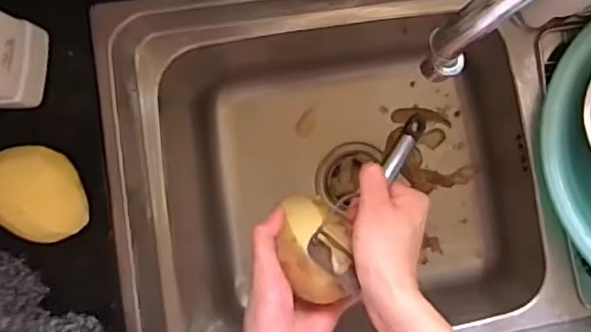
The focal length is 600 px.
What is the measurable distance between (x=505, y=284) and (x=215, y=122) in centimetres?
43.8

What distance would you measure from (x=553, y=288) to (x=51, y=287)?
1.634 ft

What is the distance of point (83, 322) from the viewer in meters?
0.598

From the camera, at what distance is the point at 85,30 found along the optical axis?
643 mm

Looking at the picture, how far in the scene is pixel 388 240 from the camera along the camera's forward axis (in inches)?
19.00

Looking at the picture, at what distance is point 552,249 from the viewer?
63.0cm

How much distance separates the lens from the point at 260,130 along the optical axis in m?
0.847

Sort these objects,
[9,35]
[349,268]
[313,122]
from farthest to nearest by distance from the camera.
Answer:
[313,122], [9,35], [349,268]

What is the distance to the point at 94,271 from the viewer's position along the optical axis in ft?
2.048

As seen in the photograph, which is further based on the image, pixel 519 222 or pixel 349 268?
pixel 519 222

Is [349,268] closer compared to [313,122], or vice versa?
[349,268]

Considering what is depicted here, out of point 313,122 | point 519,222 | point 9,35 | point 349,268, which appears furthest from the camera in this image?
point 313,122

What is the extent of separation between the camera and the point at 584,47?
1.962 feet

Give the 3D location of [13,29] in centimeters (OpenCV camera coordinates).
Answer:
(-23.8, -12.2, 57.8)

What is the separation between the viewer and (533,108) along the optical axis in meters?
0.635

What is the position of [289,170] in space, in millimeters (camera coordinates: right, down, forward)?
(-3, 4, 852)

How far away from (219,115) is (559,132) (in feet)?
1.452

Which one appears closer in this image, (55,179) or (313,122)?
(55,179)

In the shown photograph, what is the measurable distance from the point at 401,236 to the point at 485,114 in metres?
0.371

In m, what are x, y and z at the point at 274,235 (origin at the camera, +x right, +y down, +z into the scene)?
(-0.013, 0.055, 0.510)

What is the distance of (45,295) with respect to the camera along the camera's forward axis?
61.7 centimetres

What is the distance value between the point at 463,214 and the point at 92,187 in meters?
0.482

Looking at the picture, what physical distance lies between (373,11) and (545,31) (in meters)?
0.200
